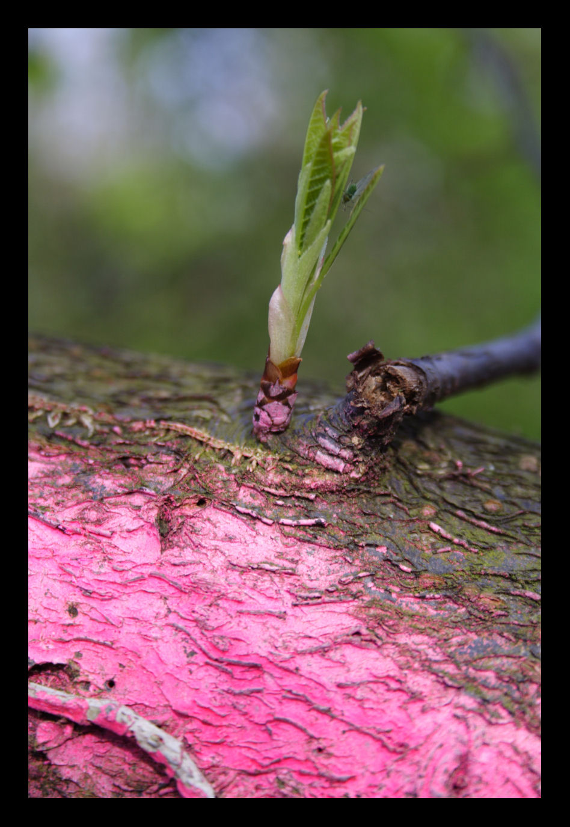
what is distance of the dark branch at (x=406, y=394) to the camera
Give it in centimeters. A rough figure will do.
10cm.

